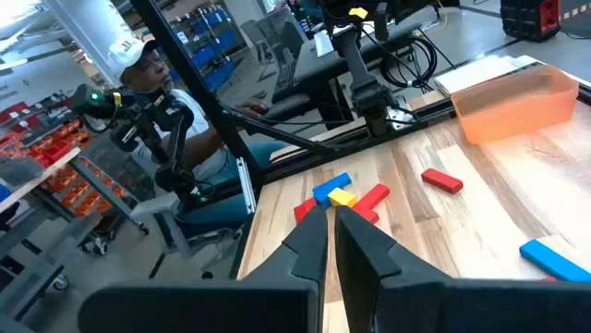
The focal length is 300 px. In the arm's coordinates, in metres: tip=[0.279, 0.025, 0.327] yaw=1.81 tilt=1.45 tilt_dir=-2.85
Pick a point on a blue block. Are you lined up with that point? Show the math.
Blue block: pixel (536, 252)
Where the gripper would land if lowered straight down: below the image
Offset right in the image: about 0.173 m
Offset up in the image: about 0.190 m
Image right, in the arm's axes = (cos(yaw), sin(yaw)) = (cos(1.81), sin(1.81)) = (-0.237, 0.972)
Image up, in the arm's axes = (-sin(yaw), cos(yaw)) = (-0.972, -0.237)
Move = offset right * image right + offset up * image up = 0.173 * (-0.237, 0.972) + 0.190 * (-0.972, -0.237) = (-0.226, 0.123) m
Target = tip + move = (0.279, 0.025) + (-0.226, 0.123) = (0.053, 0.148) m
Length of the move = sqrt((-0.226)^2 + 0.123^2) = 0.257 m
Lined up (within 0.02 m)? 0.257 >= 0.02, so no
